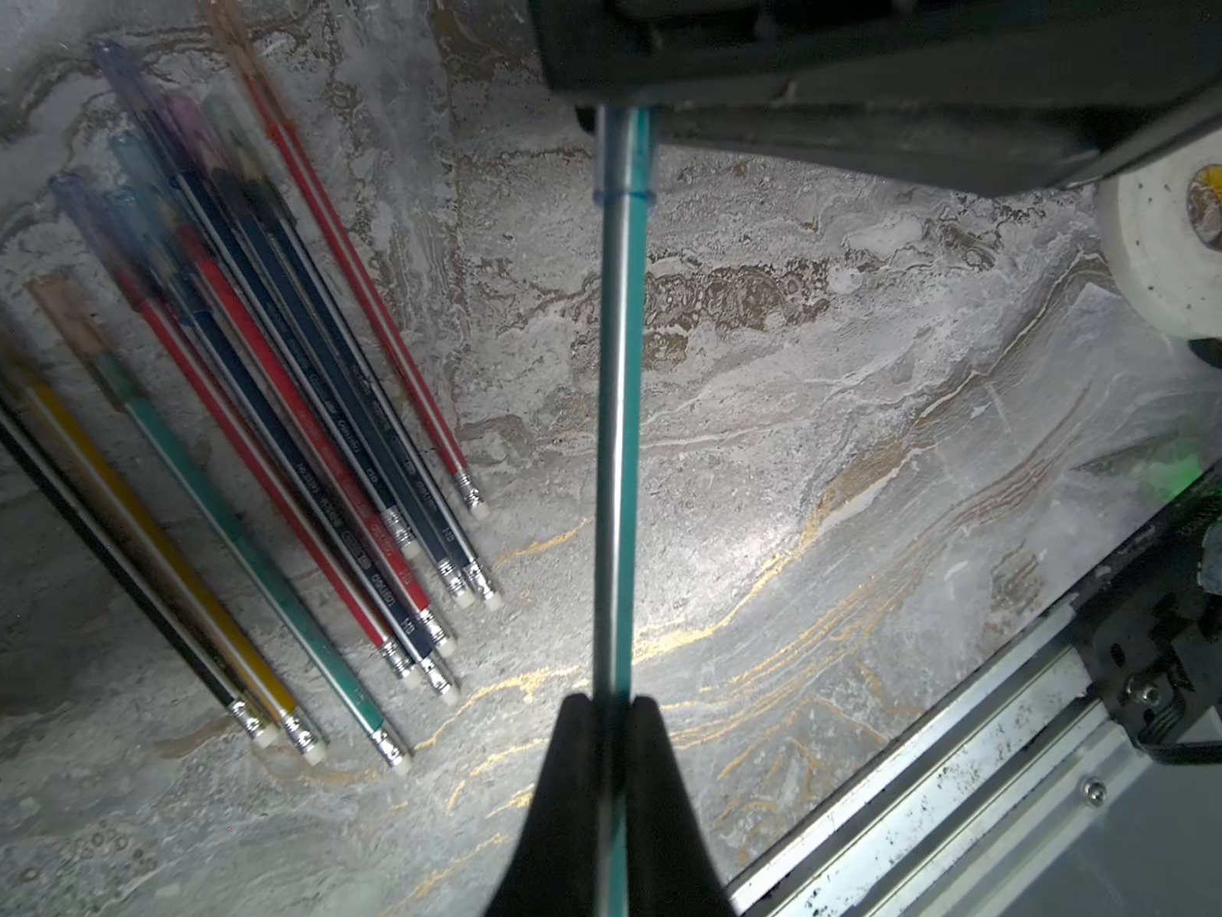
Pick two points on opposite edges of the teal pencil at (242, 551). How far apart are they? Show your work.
Physical size: about 20.2 cm
Edges: (44, 280), (403, 771)
Apparent size = sqrt((403 - 44)^2 + (771 - 280)^2) = 608 px
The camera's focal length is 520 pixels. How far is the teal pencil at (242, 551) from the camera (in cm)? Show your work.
Distance = focal length * physical size / apparent size = 520 * 20.2 / 608 = 17.3 cm
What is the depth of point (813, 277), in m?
0.229
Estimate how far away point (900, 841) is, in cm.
23.0
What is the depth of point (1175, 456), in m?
0.264
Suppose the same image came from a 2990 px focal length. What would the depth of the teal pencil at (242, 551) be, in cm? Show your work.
Distance = focal length * physical size / apparent size = 2990 * 20.2 / 608 = 99.3 cm
